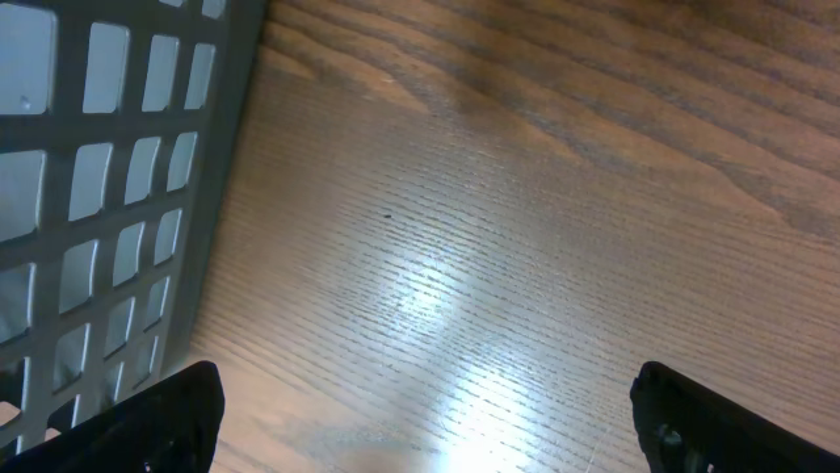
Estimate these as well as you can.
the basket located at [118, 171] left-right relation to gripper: Left
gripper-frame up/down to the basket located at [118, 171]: Up by 1.1 inches
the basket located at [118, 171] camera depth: 5.7 inches
